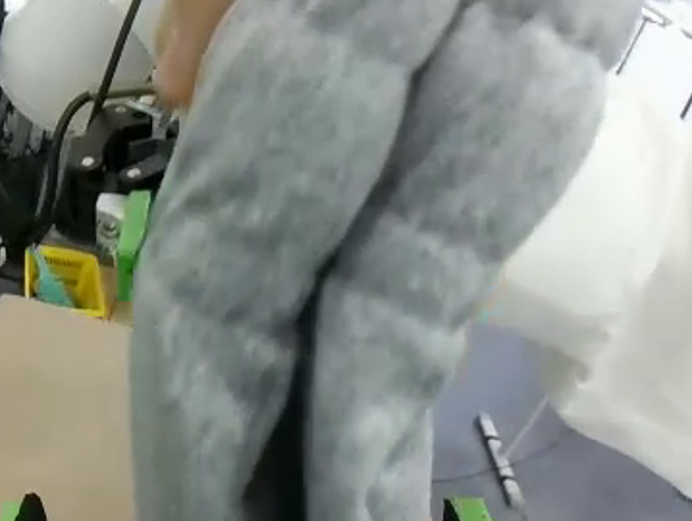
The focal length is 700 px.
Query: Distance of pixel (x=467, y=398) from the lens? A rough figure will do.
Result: 2.9 m
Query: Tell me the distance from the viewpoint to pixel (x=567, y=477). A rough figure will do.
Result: 2.7 m
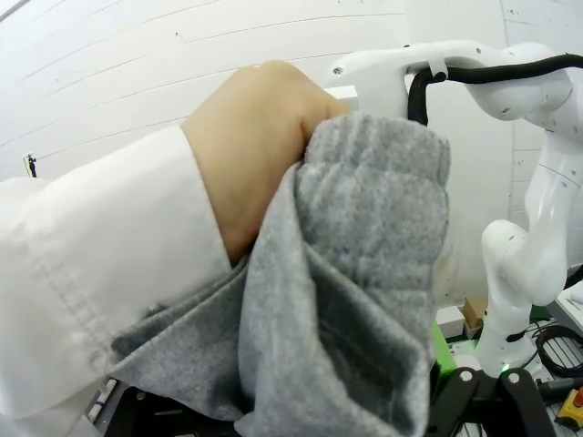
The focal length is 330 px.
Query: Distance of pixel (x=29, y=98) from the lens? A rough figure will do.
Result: 1.6 m
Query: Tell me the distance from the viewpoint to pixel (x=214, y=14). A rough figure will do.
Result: 1.4 m
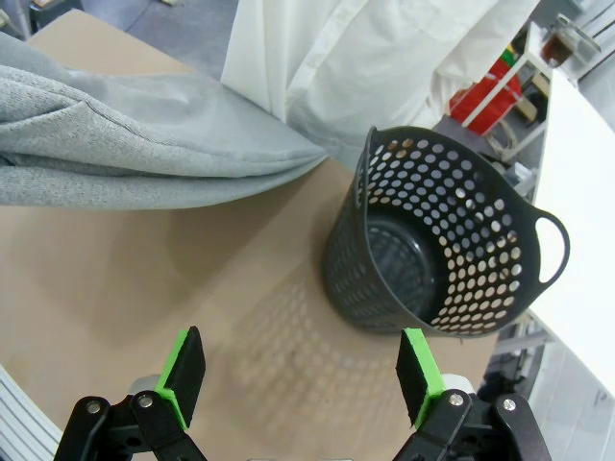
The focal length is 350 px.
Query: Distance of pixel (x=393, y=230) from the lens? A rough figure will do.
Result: 0.6 m
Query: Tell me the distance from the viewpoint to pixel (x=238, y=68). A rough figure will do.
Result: 0.5 m
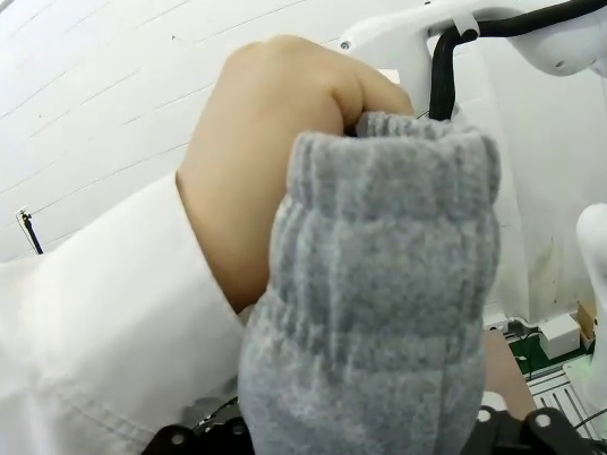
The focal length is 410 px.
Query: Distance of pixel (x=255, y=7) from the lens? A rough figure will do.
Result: 1.5 m
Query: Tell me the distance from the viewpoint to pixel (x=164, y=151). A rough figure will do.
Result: 1.8 m
